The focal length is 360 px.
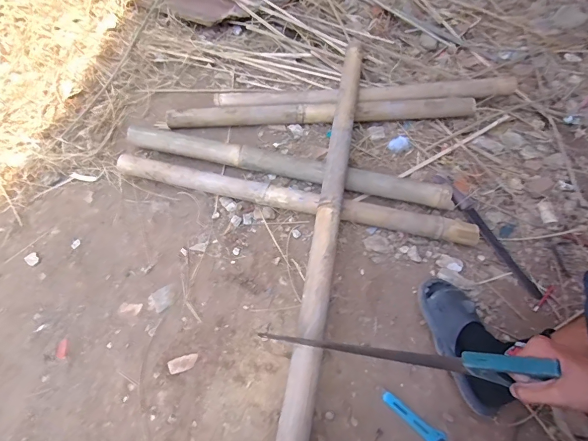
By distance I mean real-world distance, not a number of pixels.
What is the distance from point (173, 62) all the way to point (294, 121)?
19.48 inches

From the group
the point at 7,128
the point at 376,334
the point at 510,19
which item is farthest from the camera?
the point at 510,19

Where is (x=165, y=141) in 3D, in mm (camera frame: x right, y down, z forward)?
(-367, -227, 1028)

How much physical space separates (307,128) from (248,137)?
0.186m

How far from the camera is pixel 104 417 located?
0.735 metres

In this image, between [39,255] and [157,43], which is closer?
[39,255]

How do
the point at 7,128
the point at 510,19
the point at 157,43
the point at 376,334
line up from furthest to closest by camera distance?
the point at 510,19 > the point at 157,43 > the point at 7,128 > the point at 376,334

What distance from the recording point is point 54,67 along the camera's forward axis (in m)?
1.178

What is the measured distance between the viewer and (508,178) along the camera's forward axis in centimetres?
105.0

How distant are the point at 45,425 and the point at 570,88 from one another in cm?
176.0

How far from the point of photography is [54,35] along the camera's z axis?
1.232 meters

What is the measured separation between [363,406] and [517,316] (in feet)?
1.432

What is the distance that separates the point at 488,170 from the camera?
1.048 m

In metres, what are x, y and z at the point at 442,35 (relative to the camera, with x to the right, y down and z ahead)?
(0.549, -0.684, 1.330)

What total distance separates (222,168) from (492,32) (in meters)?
1.147

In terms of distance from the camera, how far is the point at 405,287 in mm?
891

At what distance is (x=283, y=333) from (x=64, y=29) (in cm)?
126.6

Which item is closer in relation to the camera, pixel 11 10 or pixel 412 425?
pixel 412 425

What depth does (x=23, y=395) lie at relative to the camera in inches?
29.61

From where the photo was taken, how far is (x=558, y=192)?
101.5 cm

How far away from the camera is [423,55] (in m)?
1.278

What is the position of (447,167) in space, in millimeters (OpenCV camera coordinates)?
(453, -157, 1060)

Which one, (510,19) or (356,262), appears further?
(510,19)
